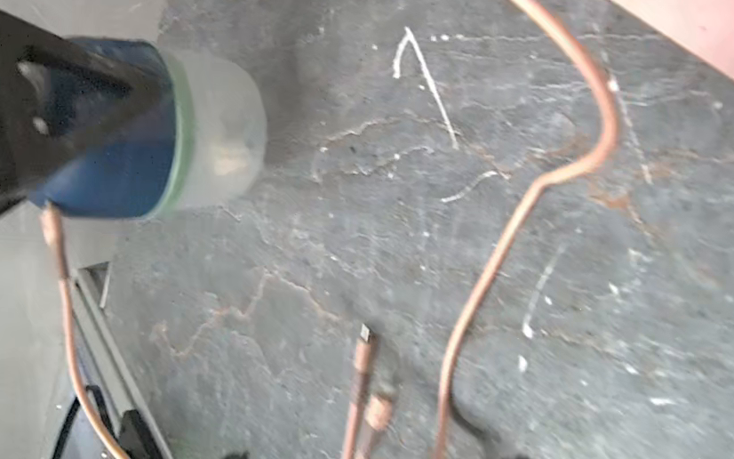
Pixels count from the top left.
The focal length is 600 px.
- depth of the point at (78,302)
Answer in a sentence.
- The camera is 0.667 m from the point at (78,302).
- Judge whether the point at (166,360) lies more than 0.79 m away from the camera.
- Nope
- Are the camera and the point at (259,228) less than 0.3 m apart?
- Nope
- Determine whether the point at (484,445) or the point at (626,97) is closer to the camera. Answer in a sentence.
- Pretty sure it's the point at (626,97).
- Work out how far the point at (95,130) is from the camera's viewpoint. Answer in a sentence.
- Its depth is about 0.257 m.
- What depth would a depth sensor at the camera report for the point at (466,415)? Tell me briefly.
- Maybe 0.266 m.
